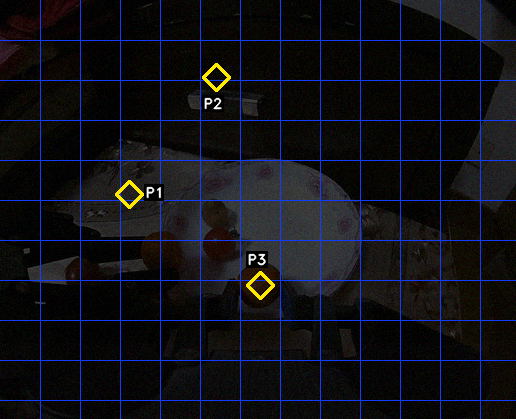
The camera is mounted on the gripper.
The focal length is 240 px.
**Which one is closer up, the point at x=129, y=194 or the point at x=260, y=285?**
the point at x=260, y=285

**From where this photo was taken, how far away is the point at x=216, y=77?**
9.0 inches

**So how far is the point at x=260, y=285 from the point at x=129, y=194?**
9.5 inches

